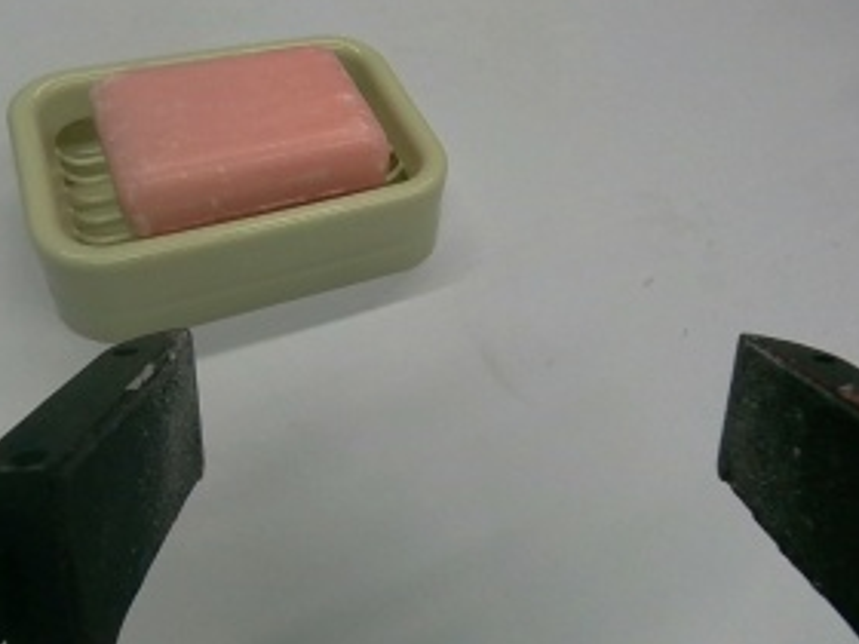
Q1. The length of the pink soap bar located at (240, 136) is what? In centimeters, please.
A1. roughly 7.4 cm

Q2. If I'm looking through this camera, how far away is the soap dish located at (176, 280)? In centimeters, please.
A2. roughly 18.3 cm

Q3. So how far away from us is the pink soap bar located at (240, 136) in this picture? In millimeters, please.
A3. roughly 184 mm

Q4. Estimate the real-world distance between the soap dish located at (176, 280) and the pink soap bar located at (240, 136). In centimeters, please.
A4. roughly 4.4 cm

